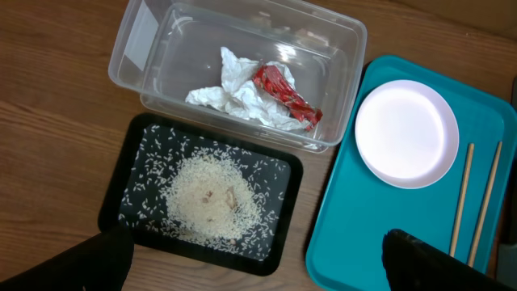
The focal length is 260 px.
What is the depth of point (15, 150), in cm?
40.6
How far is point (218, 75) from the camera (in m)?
0.44
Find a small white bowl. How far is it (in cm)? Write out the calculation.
Location: (406, 124)
Edge pixels: (368, 95), (445, 172)
Size in pixels = sqrt((445 - 368)**2 + (172 - 95)**2) = 109 px
True size ~ 19.0 cm
Distance = focal length * true size / size in pixels = 260 * 19.0 / 109 = 45.3 cm
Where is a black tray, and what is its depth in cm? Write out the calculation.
Location: (148, 238)
Edge pixels: (114, 170), (289, 221)
Size in pixels = sqrt((289 - 114)**2 + (221 - 170)**2) = 182 px
True size ~ 28.7 cm
Distance = focal length * true size / size in pixels = 260 * 28.7 / 182 = 41.0 cm
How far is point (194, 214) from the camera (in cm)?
41.7
